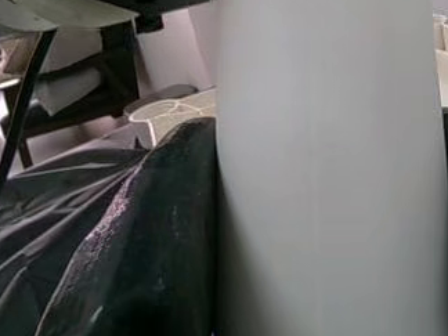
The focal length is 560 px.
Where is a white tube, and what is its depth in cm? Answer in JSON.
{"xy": [338, 322], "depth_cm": 6.6}
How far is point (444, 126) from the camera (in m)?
0.084
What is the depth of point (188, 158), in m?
0.078
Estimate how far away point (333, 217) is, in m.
0.069
